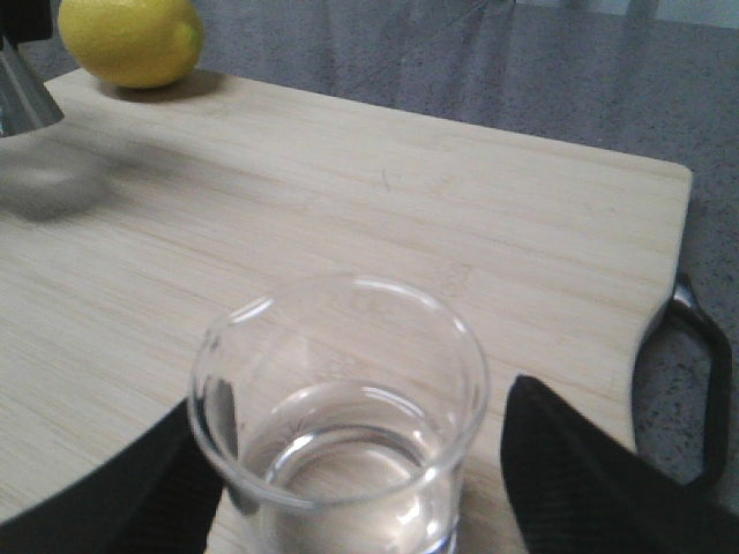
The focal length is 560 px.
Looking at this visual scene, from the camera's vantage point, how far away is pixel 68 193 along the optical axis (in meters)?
0.255

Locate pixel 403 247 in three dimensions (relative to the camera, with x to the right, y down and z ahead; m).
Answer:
(0.012, -0.007, 0.220)

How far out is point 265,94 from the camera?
34.5 centimetres

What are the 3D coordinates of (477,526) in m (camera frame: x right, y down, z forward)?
(0.024, 0.061, 0.132)

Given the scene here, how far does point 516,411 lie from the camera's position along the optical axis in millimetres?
107

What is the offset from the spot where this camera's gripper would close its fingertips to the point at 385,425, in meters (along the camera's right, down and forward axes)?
(0.002, 0.004, 0.010)

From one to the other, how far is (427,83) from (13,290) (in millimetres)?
296

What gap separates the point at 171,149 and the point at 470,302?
18.1 cm

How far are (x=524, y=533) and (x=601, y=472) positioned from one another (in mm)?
32

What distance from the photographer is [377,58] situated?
44.8cm

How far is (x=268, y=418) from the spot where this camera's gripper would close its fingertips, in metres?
0.022

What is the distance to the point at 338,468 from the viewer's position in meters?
0.125

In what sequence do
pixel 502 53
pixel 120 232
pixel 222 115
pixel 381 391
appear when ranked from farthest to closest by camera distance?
pixel 502 53
pixel 222 115
pixel 120 232
pixel 381 391

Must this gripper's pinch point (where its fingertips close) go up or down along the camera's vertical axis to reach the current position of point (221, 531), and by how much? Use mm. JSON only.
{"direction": "down", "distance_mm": 30}

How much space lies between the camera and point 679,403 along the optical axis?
0.182 metres

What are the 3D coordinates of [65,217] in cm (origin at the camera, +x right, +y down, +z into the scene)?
(-13.0, -2.0, 23.9)

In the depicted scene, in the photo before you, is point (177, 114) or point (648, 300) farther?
point (177, 114)

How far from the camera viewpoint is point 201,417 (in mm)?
95

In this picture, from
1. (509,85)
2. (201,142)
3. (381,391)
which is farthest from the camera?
(509,85)

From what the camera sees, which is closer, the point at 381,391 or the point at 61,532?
the point at 61,532

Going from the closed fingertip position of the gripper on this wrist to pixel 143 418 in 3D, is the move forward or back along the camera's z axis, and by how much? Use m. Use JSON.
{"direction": "forward", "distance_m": 0.039}

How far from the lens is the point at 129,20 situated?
30.7 centimetres

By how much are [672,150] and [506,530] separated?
0.264 m

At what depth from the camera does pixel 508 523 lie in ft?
0.437

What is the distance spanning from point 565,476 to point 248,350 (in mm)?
59

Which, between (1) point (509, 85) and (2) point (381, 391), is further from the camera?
(1) point (509, 85)

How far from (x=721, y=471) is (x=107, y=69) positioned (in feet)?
1.119
